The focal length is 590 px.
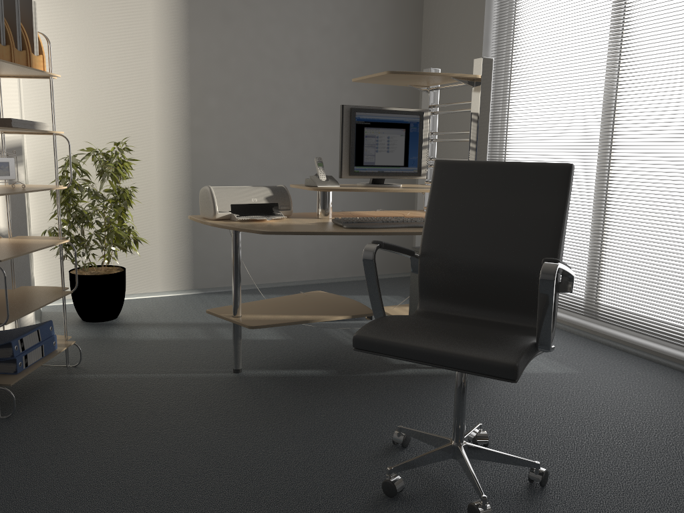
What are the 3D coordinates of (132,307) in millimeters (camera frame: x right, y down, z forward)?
(-1421, 347, 4019)

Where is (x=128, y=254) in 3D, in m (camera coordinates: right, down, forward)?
(-1.52, -0.01, 4.22)

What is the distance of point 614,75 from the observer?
11.1 feet

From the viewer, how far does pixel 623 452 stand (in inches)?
85.9

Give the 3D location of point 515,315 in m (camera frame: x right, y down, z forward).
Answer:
(0.59, 0.20, 2.02)

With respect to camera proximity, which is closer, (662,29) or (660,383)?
(660,383)

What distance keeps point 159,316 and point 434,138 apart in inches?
81.3

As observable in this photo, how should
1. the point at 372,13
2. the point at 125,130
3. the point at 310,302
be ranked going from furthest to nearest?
1. the point at 372,13
2. the point at 125,130
3. the point at 310,302

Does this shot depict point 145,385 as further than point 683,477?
Yes

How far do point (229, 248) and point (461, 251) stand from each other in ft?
9.12

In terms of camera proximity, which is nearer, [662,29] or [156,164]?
[662,29]

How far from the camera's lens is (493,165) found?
2075 millimetres

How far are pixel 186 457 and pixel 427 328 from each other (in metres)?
0.98

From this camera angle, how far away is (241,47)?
4.33 metres

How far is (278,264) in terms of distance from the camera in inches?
187

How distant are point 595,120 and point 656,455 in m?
2.23

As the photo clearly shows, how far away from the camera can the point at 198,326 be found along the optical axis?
3.63 m

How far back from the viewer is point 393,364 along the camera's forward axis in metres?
3.04

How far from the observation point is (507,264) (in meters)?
1.99

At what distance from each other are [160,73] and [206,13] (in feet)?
1.77

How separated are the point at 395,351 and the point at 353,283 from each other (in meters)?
3.24

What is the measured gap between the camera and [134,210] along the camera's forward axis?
165 inches

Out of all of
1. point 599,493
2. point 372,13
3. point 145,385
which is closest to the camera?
point 599,493
